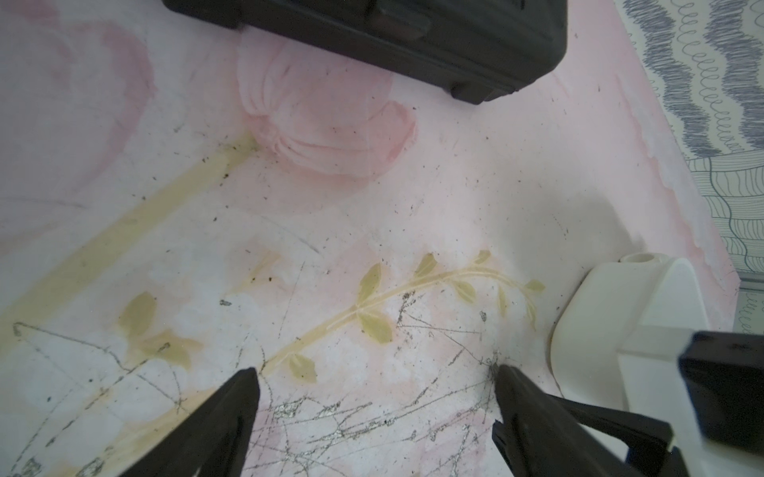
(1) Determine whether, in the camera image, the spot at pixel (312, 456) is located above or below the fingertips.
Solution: below
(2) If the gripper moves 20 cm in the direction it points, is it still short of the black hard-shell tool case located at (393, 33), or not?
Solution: no
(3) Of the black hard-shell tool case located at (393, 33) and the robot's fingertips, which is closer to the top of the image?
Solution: the black hard-shell tool case located at (393, 33)
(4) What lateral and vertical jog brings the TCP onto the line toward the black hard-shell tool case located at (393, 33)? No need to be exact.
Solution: right 1 cm, up 11 cm
